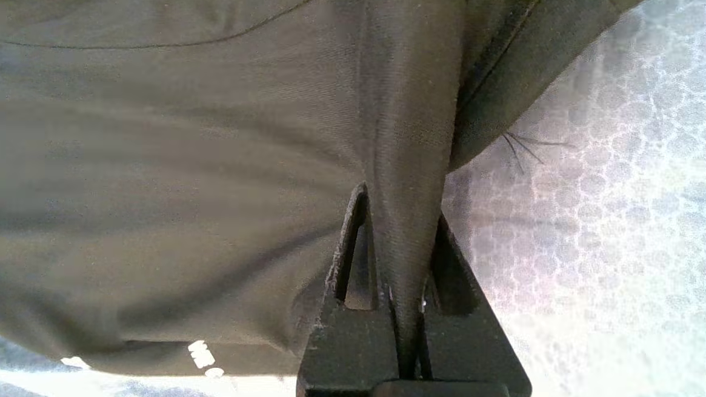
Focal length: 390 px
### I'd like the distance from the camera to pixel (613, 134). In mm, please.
It's about 110 millimeters away.

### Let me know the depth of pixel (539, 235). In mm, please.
128 millimeters.

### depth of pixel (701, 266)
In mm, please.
Pixel (701, 266) sits about 113 millimeters away.

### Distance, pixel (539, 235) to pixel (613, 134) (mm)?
Around 37 millimeters, point to point.

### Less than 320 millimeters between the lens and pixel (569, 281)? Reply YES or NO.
YES.

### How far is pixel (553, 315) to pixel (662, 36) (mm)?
It's about 90 millimeters.

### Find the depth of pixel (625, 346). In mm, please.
128 millimeters or so.

